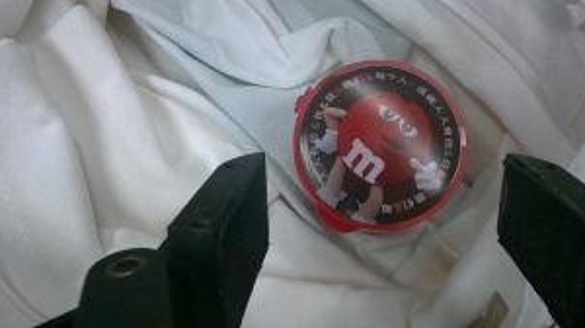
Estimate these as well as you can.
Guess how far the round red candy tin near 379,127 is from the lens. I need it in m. About 0.153 m.
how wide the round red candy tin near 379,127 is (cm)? About 6.3 cm.
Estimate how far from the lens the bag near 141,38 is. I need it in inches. About 9.2 in.
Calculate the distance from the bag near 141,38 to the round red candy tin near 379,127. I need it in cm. About 15.9 cm.
